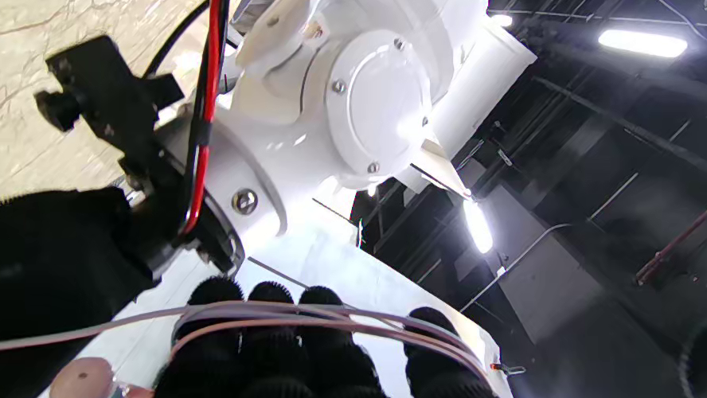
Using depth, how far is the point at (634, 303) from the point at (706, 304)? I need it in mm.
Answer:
412 millimeters
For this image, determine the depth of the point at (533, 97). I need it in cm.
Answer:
509.6 centimeters
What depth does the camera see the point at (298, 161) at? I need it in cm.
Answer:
20.0 centimeters
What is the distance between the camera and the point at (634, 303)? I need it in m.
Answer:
2.845 meters
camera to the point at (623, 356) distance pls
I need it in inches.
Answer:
100.1 inches
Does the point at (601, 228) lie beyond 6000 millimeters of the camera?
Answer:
no
